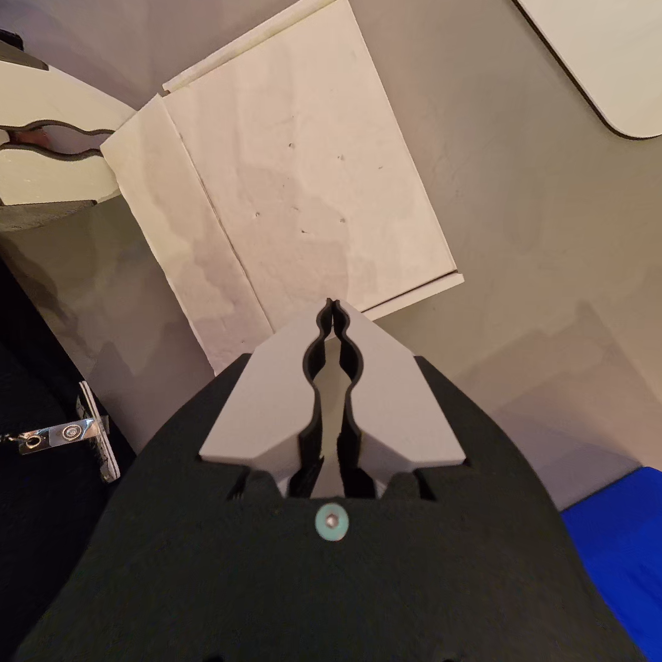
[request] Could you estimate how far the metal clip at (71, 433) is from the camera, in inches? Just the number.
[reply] 7.2
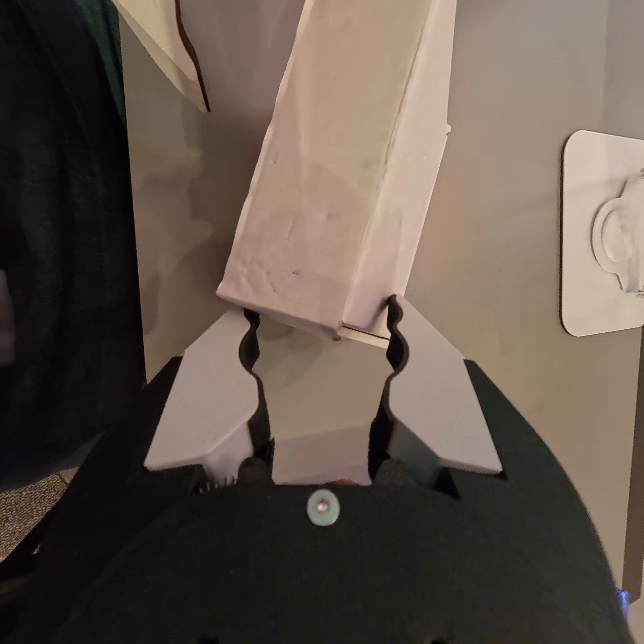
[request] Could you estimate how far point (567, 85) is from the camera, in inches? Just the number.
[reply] 11.4
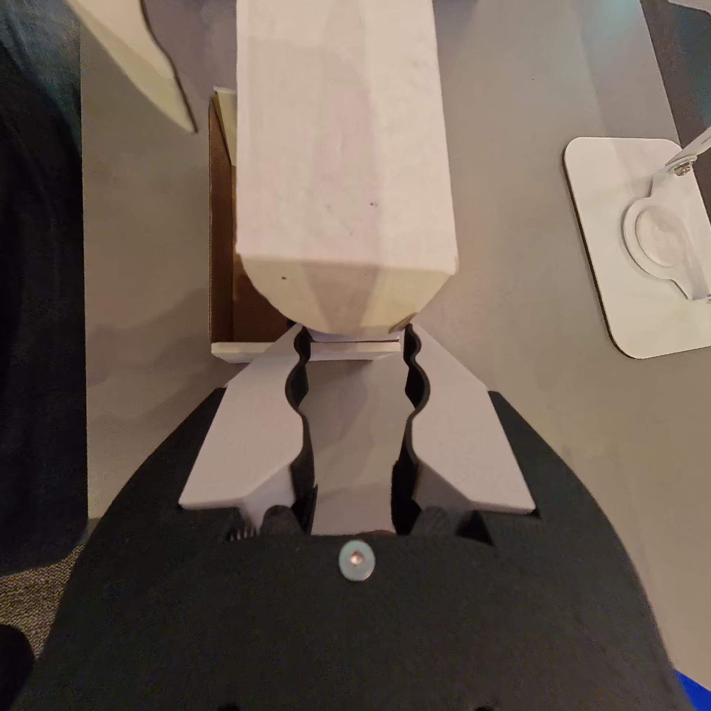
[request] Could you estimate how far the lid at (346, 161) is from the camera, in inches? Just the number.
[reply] 2.7
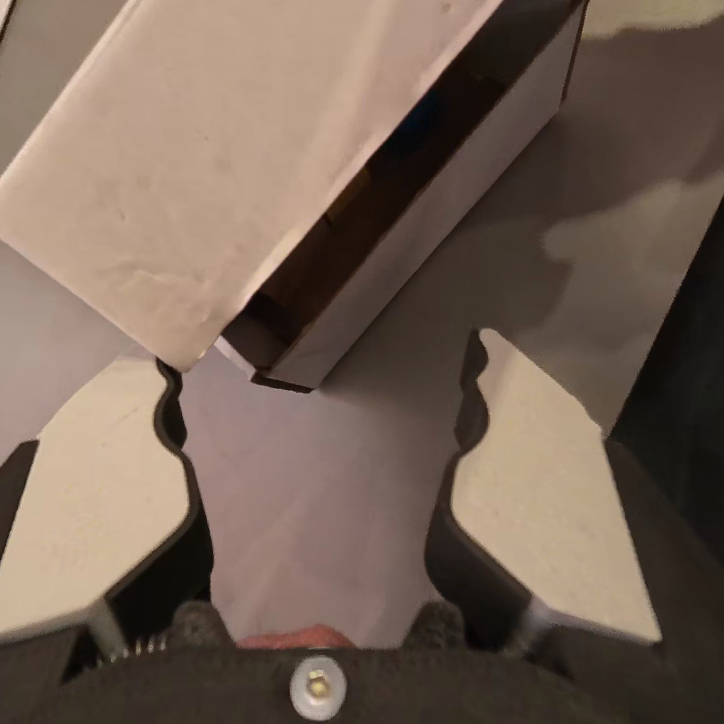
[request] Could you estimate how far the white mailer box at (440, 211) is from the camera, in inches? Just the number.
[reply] 6.7
